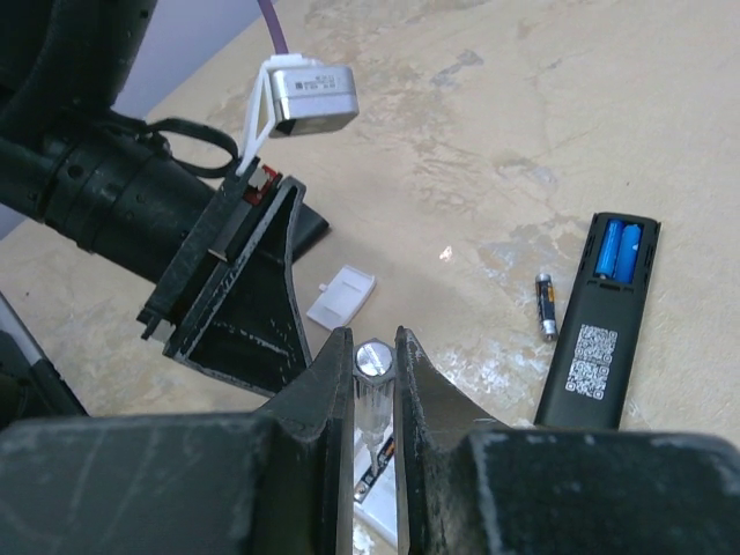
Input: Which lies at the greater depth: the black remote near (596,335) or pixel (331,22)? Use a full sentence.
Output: Out of the black remote near (596,335) and pixel (331,22), the one further from the camera is pixel (331,22).
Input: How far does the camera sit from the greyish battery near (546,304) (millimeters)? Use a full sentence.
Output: Along the camera's viewing axis, the greyish battery near (546,304) is 275 millimeters out.
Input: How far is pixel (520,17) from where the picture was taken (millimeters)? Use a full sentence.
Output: Relative to the camera, pixel (520,17) sits at a depth of 453 millimeters.
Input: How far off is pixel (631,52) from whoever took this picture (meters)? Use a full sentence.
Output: From the lens, pixel (631,52) is about 0.382 meters away.
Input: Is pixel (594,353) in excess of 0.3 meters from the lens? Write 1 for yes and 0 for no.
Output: 0
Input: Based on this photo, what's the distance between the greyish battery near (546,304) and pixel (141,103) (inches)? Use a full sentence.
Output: The greyish battery near (546,304) and pixel (141,103) sit about 22.4 inches from each other.
